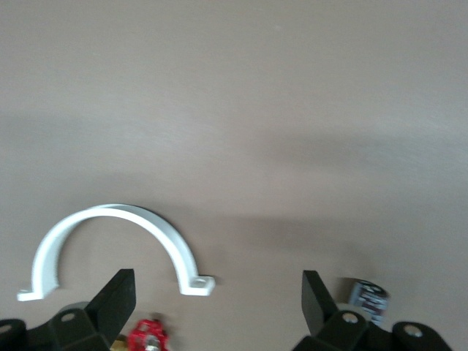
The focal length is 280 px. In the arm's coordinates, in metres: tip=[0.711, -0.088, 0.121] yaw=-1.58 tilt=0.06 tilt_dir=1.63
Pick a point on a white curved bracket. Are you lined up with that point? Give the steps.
White curved bracket: at (192, 284)
Spot straight below the gripper: (234, 228)
Offset right in the image ≈ -0.042 m
Offset up in the image ≈ -0.051 m
Image right, in the arm's axes = (cos(yaw), sin(yaw)) = (cos(-1.58), sin(-1.58)) = (-0.009, -1.000)
Image up, in the arm's axes = (-sin(yaw), cos(yaw)) = (1.000, -0.009)
Move = offset right · image right + offset up · image up = -0.042 · (-0.009, -1.000) + (-0.051) · (1.000, -0.009) = (-0.051, 0.042) m
Target = tip + move = (0.711, -0.088) + (-0.051, 0.042) = (0.660, -0.046) m
Distance to move = √((-0.051)² + 0.042²) = 0.066 m
Lined up (within 0.02 m)? 0.066 ≥ 0.02, so no
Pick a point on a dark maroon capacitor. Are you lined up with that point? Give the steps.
Dark maroon capacitor: at (368, 296)
Spot straight below the gripper: (234, 228)
Offset right in the image ≈ 0.125 m
Offset up in the image ≈ -0.058 m
Image right, in the arm's axes = (cos(yaw), sin(yaw)) = (cos(-1.58), sin(-1.58)) = (-0.009, -1.000)
Image up, in the arm's axes = (-sin(yaw), cos(yaw)) = (1.000, -0.009)
Move = offset right · image right + offset up · image up = 0.125 · (-0.009, -1.000) + (-0.058) · (1.000, -0.009) = (-0.059, -0.124) m
Target = tip + move = (0.711, -0.088) + (-0.059, -0.124) = (0.652, -0.212) m
Distance to move = √((-0.059)² + (-0.124)²) = 0.137 m
Lined up (within 0.02 m)? 0.137 ≥ 0.02, so no
